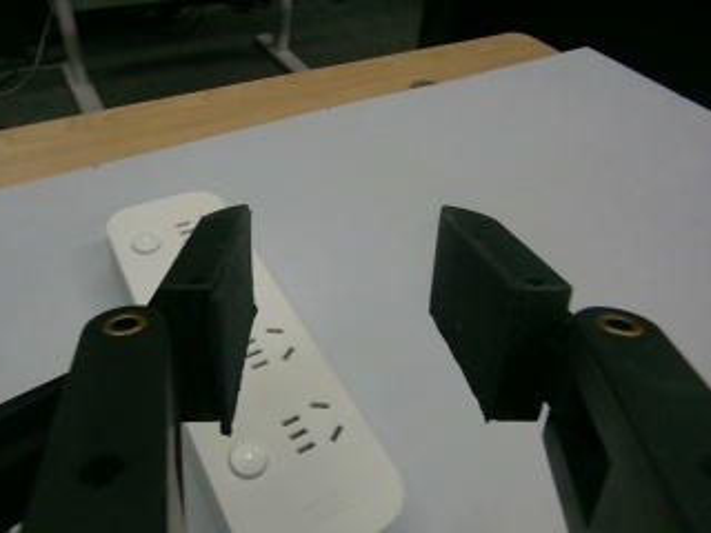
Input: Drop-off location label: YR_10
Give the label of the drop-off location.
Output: The drop-off location label is YR_10.
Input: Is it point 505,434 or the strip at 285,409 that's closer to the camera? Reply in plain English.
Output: The strip at 285,409, by the look of it.
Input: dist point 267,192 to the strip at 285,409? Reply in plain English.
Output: 18.4 cm
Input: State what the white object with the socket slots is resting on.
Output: The white power strip is on the pale table surface.
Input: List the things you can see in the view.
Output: A white power strip, a pale tabletop, a light wooden edge, black gripper fingers, and pale metal legs and a thin cord in the background.
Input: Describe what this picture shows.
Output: An open black two-fingered gripper is held over a pale tabletop where a white power strip lies, with a wooden edge and a dark floor behind.
